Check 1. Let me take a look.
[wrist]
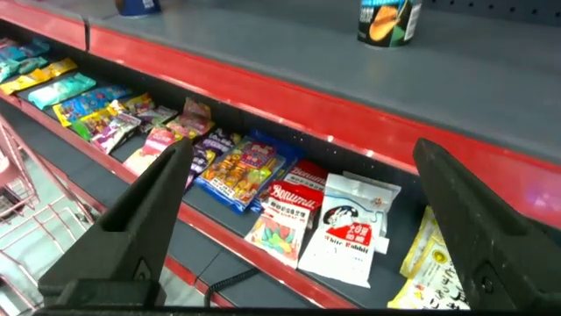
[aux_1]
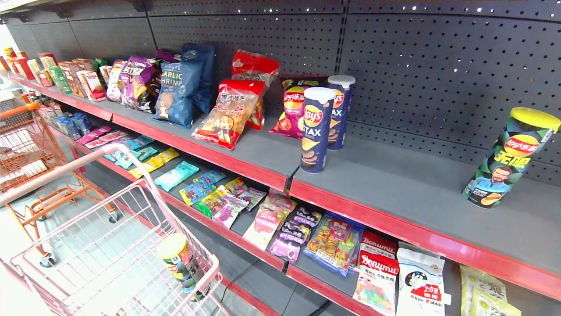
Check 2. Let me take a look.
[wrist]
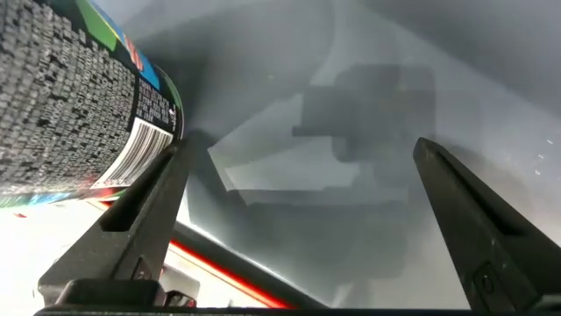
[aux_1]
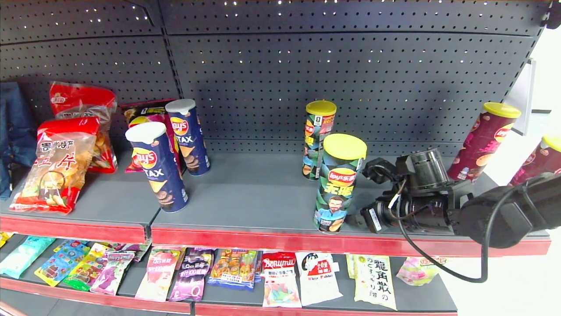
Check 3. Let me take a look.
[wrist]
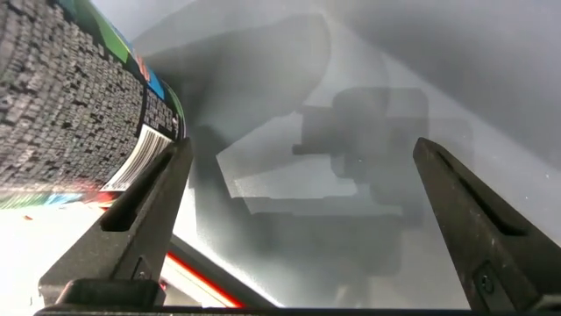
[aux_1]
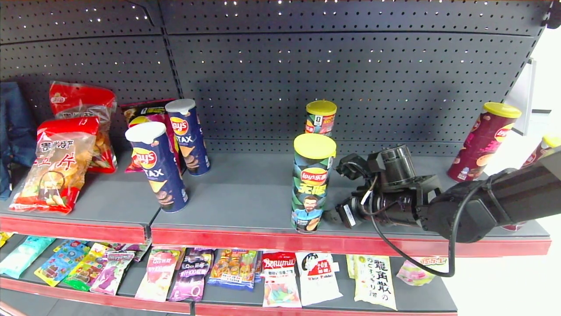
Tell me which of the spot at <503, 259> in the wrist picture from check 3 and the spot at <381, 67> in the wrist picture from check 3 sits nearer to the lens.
the spot at <503, 259> in the wrist picture from check 3

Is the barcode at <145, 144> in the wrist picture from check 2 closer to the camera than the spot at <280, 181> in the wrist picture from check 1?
yes

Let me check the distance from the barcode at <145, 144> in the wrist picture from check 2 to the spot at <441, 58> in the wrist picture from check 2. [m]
~0.146 metres

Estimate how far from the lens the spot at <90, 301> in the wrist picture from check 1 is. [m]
~0.061 metres

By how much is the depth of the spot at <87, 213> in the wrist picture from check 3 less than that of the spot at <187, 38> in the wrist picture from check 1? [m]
0.232 metres

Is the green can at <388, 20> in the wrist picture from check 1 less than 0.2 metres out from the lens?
no

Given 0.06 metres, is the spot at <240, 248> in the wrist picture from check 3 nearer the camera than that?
no

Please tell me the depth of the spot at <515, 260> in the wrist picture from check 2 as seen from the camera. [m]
~0.069 metres

